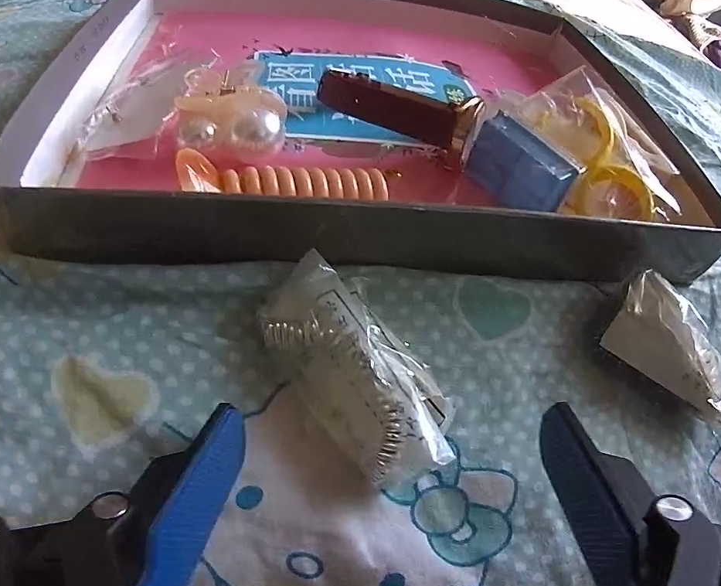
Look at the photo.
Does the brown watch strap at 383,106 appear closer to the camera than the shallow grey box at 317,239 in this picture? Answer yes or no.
no

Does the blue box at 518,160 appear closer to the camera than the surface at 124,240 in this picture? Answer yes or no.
no

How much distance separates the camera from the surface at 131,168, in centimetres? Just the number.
16.6

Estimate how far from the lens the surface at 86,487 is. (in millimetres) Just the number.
105

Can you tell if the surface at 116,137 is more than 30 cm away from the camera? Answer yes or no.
no

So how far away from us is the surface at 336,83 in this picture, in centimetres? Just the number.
18.1

